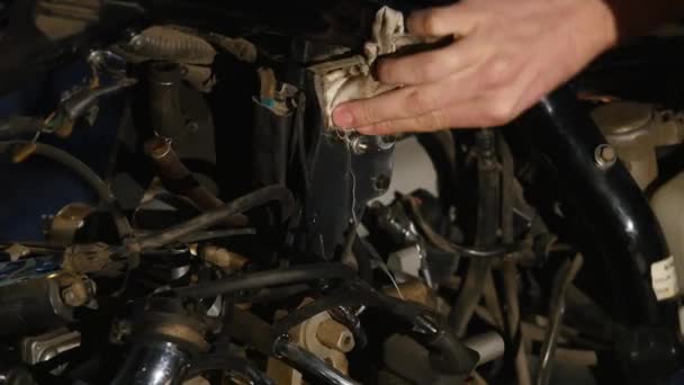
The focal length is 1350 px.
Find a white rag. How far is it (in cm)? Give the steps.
Pixel: (360, 65)
Endpoints: (321, 109), (403, 15)
Size in the image = sqrt((403 - 321)^2 + (109 - 15)^2) = 125 px
Actual size: about 7.6 cm
Distance = focal length * actual size / size in the image = 1350 * 7.6 / 125 = 82.1 cm
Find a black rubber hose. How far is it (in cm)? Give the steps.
Pixel: (608, 231)
Endpoints: (551, 93), (668, 379)
Size in the image = sqrt((668 - 551)^2 + (379 - 93)^2) = 309 px
Actual size: about 21.1 cm
Distance = focal length * actual size / size in the image = 1350 * 21.1 / 309 = 92.2 cm
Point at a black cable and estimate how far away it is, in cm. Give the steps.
Pixel: (266, 279)
Endpoints: (176, 293), (353, 270)
Size in the image = sqrt((353 - 176)^2 + (293 - 270)^2) = 178 px
Actual size: about 10.2 cm
Distance = focal length * actual size / size in the image = 1350 * 10.2 / 178 = 77.4 cm
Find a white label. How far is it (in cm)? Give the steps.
Pixel: (665, 279)
Endpoints: (664, 259), (666, 298)
Size in the image = sqrt((666 - 664)^2 + (298 - 259)^2) = 39 px
Actual size: about 2.7 cm
Distance = focal length * actual size / size in the image = 1350 * 2.7 / 39 = 93.5 cm
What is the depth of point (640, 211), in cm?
92.1
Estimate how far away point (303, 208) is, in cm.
85.8
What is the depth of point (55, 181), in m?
0.953
